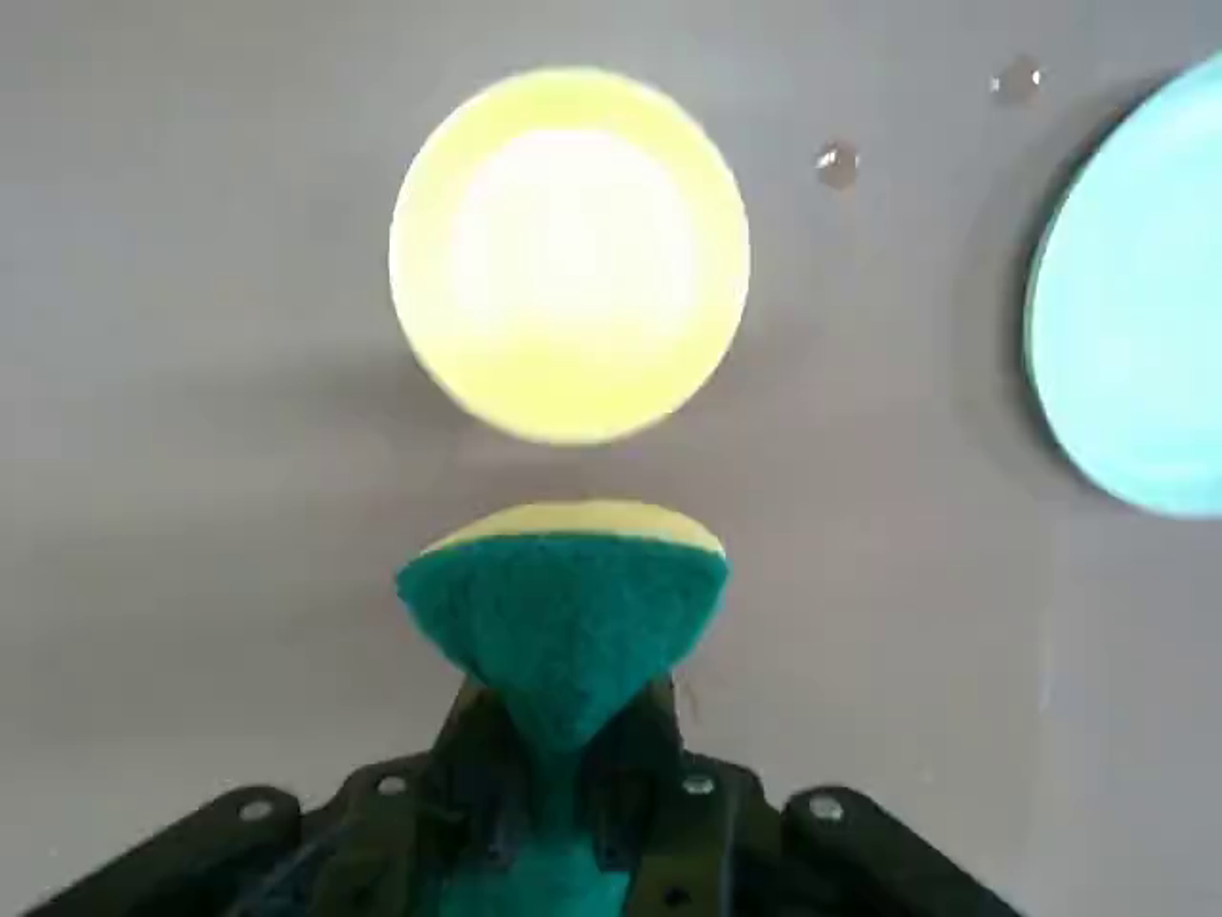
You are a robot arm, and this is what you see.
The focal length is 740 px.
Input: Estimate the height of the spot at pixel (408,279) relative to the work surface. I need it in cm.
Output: about 4.2 centimeters
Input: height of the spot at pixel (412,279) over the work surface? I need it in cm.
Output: about 3.9 centimeters
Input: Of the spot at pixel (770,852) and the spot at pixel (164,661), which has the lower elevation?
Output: the spot at pixel (164,661)
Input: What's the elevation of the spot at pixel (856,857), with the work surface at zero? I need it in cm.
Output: about 22.9 centimeters
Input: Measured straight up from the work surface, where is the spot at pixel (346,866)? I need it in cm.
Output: about 22.9 centimeters
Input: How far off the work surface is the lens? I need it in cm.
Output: about 29.9 centimeters
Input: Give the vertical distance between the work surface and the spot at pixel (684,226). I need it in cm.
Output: about 1.7 centimeters
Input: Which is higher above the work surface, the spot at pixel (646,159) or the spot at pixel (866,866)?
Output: the spot at pixel (866,866)
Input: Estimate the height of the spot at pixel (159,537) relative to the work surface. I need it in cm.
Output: about 0.0 centimeters
